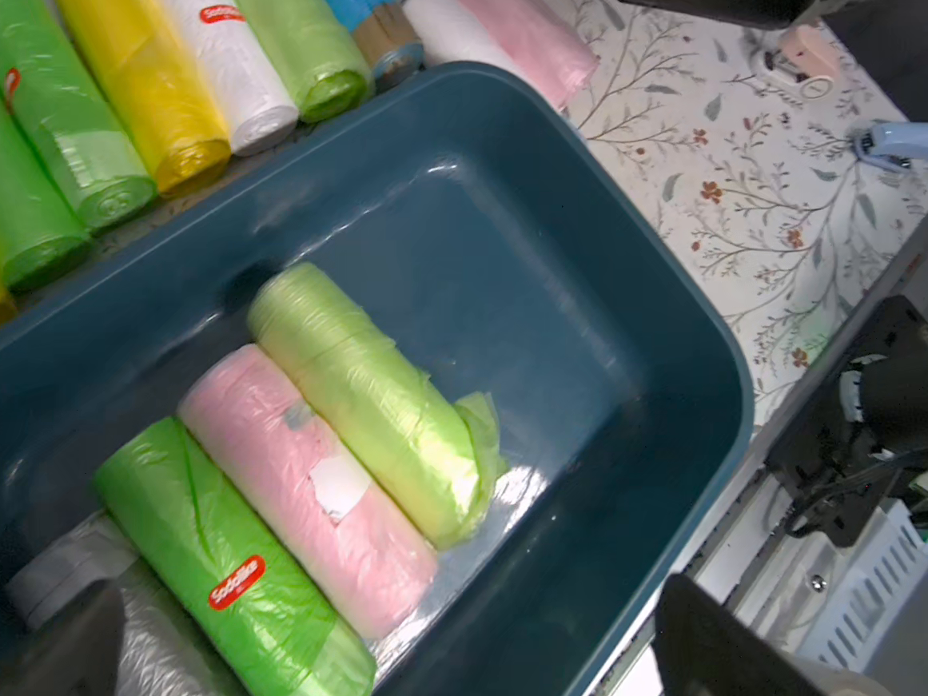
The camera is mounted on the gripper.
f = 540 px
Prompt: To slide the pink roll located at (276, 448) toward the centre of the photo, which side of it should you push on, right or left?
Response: left

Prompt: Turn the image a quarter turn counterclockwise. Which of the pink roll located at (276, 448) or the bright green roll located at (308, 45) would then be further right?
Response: the pink roll

